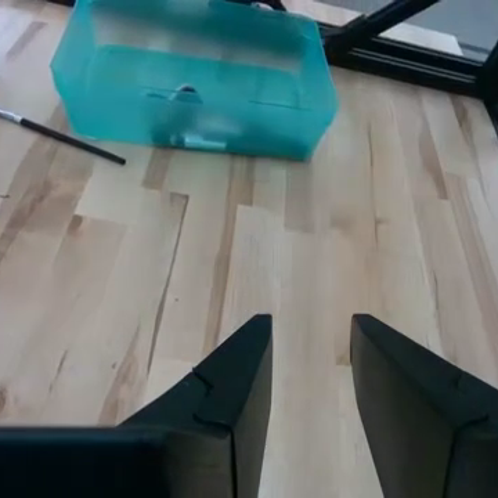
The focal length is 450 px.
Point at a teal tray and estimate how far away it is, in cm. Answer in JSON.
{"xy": [184, 74], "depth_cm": 51.0}
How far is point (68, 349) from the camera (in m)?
0.30
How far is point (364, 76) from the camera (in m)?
0.59
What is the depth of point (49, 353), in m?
0.29
